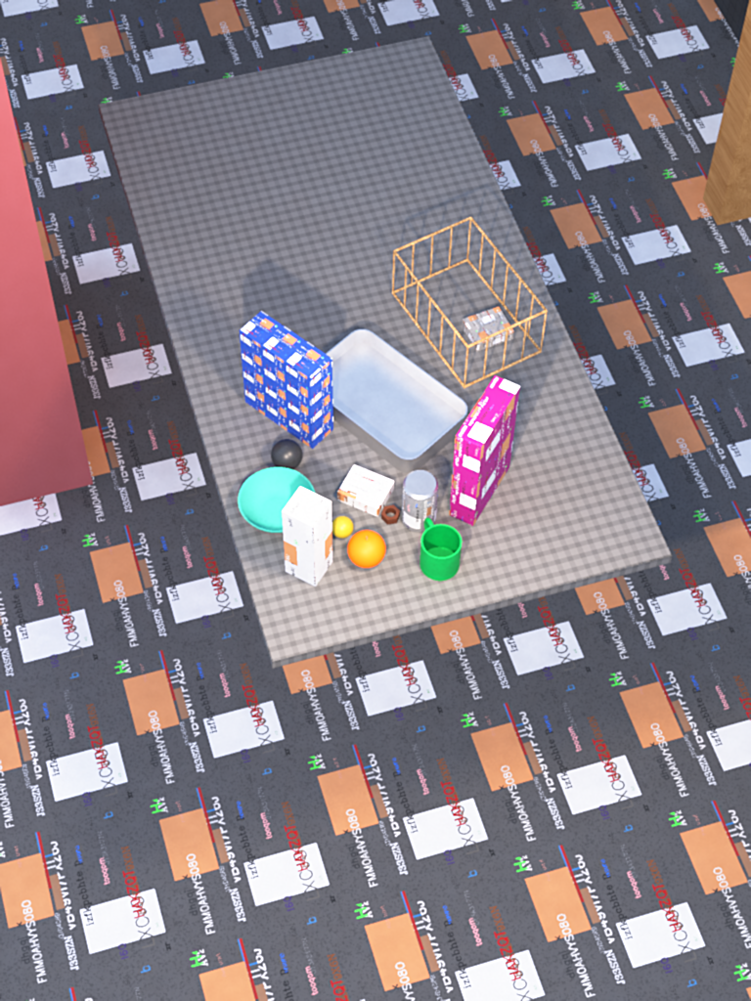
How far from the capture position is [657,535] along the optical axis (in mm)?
3440

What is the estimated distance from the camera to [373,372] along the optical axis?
143.51 inches

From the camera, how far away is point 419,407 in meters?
3.599

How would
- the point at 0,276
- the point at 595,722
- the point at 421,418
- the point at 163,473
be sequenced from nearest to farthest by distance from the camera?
1. the point at 421,418
2. the point at 0,276
3. the point at 595,722
4. the point at 163,473

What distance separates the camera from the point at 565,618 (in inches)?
171.25

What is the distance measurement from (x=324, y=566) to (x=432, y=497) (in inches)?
9.54

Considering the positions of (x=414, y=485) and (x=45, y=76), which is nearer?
(x=414, y=485)

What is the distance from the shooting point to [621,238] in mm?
5029

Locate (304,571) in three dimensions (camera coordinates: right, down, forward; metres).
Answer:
(-0.133, 0.133, 3.344)

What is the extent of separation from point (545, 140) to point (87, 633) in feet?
6.696

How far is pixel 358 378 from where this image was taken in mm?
3637

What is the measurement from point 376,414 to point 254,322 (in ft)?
1.090

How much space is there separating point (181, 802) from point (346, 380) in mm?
1099

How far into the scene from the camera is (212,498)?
4.532 meters

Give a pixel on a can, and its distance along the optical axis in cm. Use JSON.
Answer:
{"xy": [419, 500], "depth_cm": 334.1}

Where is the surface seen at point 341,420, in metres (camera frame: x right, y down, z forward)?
(-0.067, -0.159, 3.560)

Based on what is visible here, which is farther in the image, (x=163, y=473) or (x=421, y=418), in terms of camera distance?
(x=163, y=473)

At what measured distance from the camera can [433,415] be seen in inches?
141.22
